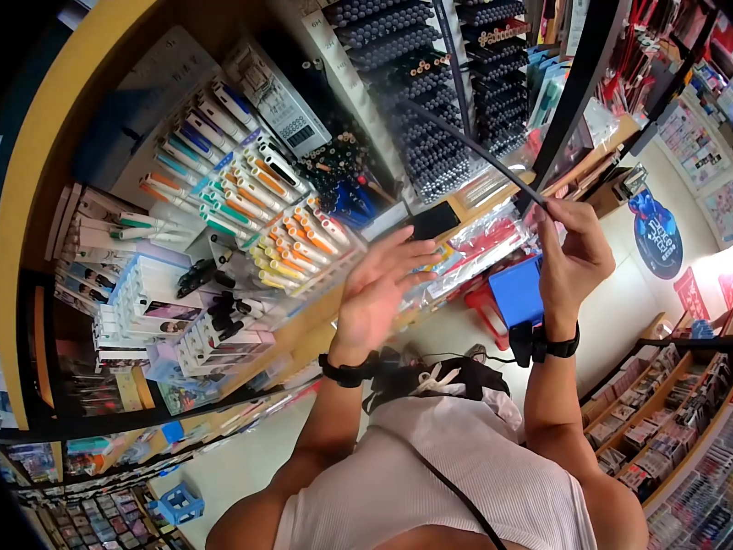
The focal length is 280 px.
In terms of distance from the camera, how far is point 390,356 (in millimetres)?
381

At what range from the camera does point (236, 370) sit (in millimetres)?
514

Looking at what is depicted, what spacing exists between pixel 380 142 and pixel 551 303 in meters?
0.274

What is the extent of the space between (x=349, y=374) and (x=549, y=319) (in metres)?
0.262

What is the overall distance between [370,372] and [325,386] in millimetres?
68

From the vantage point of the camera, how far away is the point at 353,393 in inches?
14.67

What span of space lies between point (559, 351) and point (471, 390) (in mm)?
246

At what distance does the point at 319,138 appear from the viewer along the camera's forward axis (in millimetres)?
311

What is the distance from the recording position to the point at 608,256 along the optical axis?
0.187 meters

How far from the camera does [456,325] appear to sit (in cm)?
140.9

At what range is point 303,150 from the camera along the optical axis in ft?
1.091

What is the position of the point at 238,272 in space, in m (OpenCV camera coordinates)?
(-0.211, -0.006, 0.431)

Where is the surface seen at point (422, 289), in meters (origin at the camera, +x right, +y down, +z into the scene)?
(0.132, 0.034, 0.661)

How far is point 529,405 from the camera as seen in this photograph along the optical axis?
33.8cm

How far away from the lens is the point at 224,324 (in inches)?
15.75

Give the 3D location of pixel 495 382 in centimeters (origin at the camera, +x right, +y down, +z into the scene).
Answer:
(26.7, 22.6, 51.8)
